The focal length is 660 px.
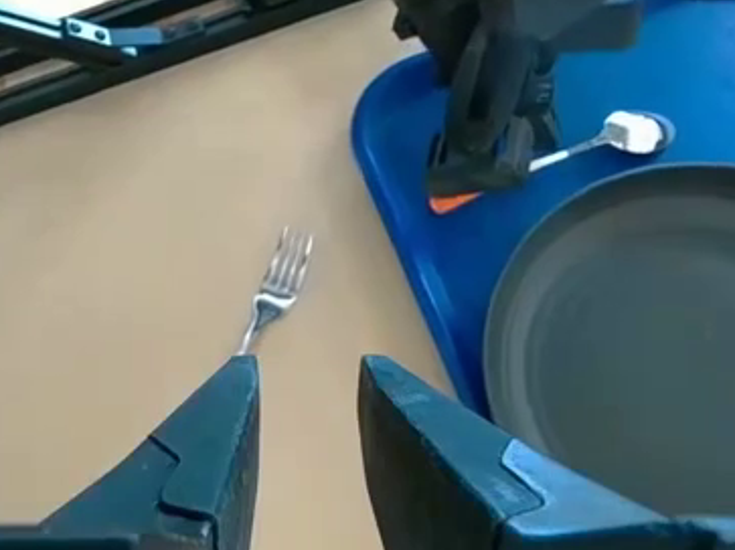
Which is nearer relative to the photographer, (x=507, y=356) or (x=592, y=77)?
(x=507, y=356)

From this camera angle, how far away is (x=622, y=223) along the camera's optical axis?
1.425 feet

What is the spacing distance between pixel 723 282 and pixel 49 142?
19.00 inches

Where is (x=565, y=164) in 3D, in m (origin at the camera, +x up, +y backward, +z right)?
(0.074, -0.472, 0.131)

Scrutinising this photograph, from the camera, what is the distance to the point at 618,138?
18.60 inches

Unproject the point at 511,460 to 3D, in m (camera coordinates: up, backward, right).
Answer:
(-0.020, -0.074, 0.015)

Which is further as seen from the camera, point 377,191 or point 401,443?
point 377,191

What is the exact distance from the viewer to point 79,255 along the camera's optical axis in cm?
46.0

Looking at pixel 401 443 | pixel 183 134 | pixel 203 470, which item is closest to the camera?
pixel 203 470

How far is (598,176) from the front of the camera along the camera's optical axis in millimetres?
468

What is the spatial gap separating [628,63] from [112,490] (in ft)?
1.705

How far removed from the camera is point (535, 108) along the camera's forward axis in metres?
0.369

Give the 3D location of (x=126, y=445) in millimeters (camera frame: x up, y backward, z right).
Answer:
(-111, -407, -156)

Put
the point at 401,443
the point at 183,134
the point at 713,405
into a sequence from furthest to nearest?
the point at 183,134, the point at 713,405, the point at 401,443

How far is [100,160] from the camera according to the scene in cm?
49.2

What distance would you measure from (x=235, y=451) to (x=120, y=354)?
0.393 metres

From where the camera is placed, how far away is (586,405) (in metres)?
0.397

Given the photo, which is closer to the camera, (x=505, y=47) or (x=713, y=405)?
(x=505, y=47)

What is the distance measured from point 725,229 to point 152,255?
36.8 centimetres

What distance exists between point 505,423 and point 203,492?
33.8 centimetres

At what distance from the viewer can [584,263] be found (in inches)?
16.84

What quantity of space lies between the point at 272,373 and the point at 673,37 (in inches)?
14.71

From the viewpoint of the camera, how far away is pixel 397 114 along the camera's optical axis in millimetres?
493
